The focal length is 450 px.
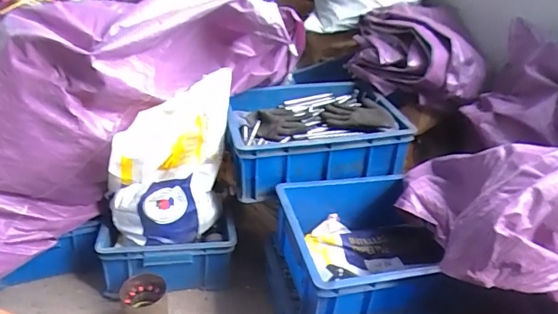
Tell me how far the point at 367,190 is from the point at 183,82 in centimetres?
48.6

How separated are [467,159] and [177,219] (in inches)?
23.53

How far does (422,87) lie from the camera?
108.3cm

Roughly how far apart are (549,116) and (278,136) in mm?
595

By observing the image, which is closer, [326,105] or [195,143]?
[195,143]

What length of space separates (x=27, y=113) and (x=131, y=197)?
0.851ft

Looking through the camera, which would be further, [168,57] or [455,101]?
[455,101]

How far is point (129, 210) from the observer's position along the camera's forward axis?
0.946m

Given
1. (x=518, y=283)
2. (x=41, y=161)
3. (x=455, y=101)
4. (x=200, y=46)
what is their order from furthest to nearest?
1. (x=455, y=101)
2. (x=200, y=46)
3. (x=41, y=161)
4. (x=518, y=283)

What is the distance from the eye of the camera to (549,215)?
2.117ft

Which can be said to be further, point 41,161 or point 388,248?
point 388,248

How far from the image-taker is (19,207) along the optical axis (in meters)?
0.887

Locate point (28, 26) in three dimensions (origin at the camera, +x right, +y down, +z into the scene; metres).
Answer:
(-0.448, -0.233, 0.803)

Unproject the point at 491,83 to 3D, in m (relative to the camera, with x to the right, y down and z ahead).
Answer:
(0.552, -0.190, 1.169)

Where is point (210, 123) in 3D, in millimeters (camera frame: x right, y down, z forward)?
(-141, -70, 933)

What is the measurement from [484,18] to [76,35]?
1.124 metres

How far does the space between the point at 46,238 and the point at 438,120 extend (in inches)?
37.48

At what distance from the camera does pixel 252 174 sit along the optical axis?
95.5 centimetres

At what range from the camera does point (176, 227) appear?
3.120ft

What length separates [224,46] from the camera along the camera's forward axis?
1.015 metres

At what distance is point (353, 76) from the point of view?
1.221 meters

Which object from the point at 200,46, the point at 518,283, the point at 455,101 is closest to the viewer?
the point at 518,283

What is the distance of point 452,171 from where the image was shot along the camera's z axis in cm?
92.8
